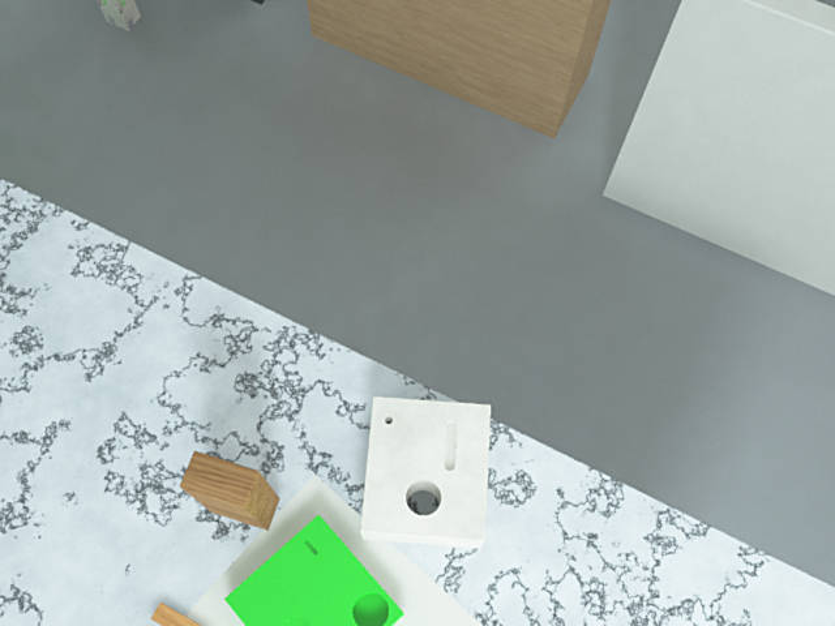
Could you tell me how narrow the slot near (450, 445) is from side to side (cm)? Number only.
1.4

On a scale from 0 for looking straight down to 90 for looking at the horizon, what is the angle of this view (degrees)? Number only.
22

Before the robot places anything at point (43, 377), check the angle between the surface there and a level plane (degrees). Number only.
0

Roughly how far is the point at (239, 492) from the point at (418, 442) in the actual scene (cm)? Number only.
24.0

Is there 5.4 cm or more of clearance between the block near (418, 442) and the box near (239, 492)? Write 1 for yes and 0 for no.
1

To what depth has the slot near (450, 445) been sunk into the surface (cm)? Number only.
0.7

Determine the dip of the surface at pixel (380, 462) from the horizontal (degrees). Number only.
0

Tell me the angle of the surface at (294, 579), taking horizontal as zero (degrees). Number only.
0

